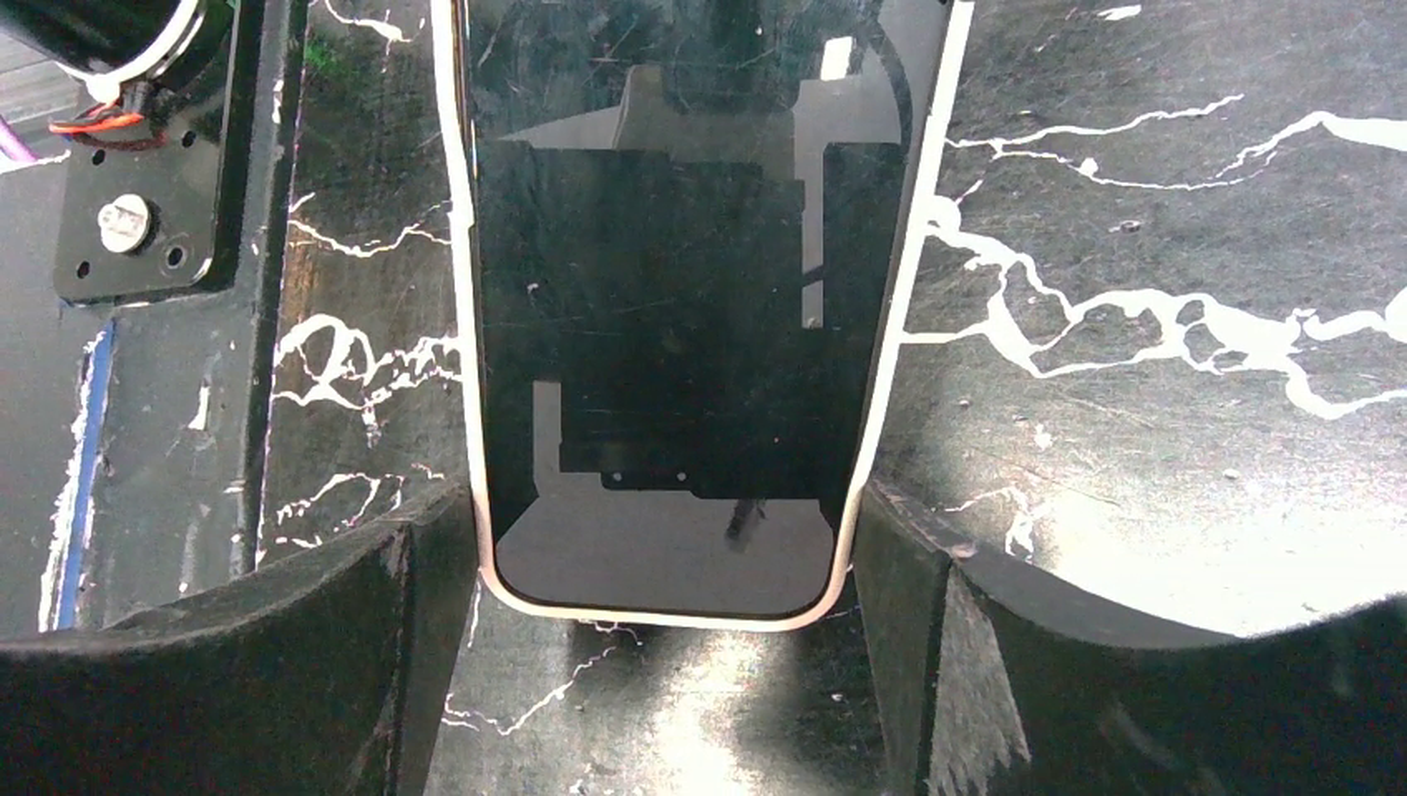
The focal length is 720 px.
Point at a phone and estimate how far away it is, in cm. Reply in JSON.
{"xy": [686, 131], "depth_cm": 11.5}
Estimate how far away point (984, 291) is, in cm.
16.0
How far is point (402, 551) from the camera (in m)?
0.103
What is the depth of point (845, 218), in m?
0.118
